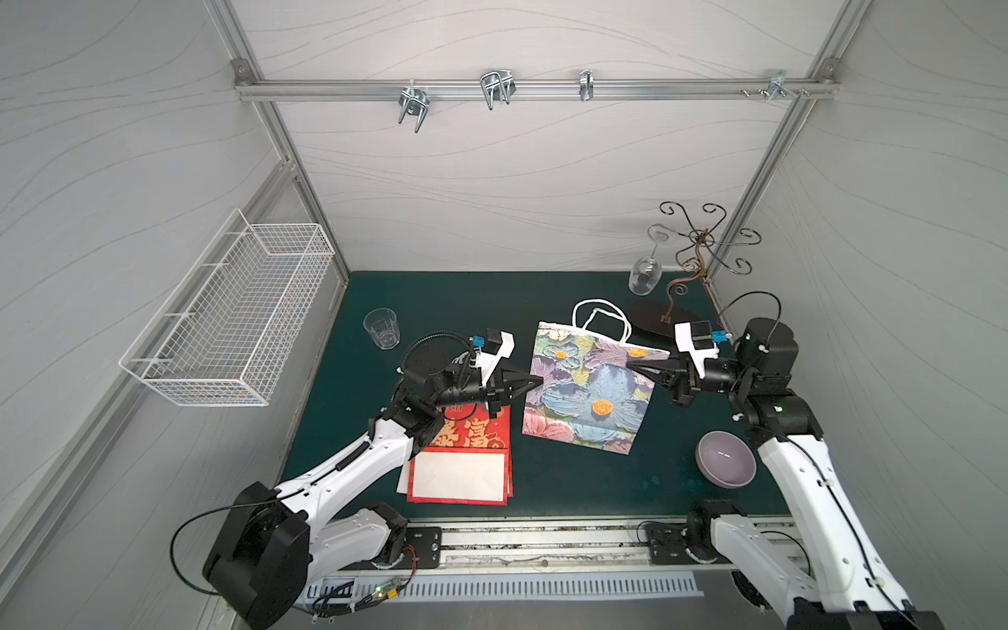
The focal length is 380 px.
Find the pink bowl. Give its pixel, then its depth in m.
(723, 459), 0.846 m
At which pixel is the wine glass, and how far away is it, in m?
(644, 274), 0.948 m
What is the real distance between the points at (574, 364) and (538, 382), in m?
0.073
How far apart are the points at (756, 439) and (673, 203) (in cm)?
58.7
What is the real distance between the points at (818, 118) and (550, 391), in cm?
85.1
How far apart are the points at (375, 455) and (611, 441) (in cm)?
42.5
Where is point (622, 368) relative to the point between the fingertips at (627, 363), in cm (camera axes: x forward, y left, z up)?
1.7, 0.3, -1.2
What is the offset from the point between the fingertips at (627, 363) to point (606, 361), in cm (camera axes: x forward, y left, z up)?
1.1, 3.2, 0.0
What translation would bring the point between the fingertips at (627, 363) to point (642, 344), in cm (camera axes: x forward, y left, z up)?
-3.4, -1.3, 3.3
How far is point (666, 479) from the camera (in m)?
0.834
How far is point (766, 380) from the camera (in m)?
0.537
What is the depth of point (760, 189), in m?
1.014
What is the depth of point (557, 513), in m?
0.795
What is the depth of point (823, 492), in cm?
44.6
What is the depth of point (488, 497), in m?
0.800
